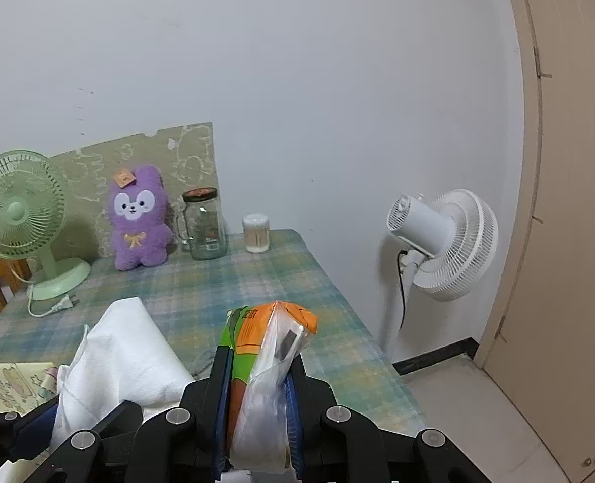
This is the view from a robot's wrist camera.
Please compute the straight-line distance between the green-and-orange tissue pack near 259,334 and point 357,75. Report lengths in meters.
0.768 meters

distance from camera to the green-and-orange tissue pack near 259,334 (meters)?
0.092 meters

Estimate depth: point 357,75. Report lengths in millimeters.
693 millimeters

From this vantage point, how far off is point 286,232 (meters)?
0.757 meters

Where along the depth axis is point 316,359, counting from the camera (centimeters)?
36.3 centimeters

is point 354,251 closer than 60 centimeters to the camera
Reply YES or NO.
NO

